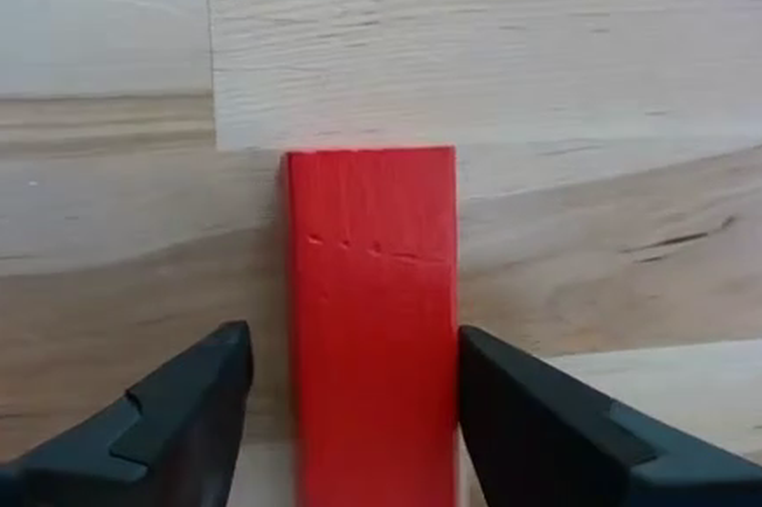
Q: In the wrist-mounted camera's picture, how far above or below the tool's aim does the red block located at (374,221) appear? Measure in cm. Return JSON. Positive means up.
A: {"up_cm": 2.9}
